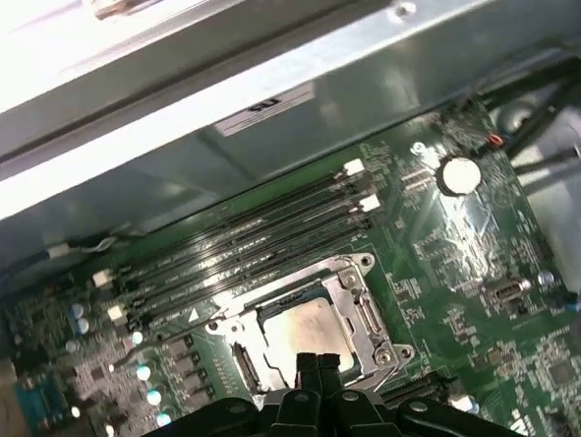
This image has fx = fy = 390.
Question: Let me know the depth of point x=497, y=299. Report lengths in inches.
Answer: About 8.4 in.

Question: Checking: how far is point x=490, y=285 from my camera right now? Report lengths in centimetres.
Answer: About 21.5 cm.

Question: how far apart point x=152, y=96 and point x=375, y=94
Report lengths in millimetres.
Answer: About 95 mm.

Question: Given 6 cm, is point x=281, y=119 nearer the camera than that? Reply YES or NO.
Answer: NO.

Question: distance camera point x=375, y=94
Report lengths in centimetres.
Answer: About 14.6 cm.

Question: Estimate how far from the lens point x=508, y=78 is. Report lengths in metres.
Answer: About 0.226 m.

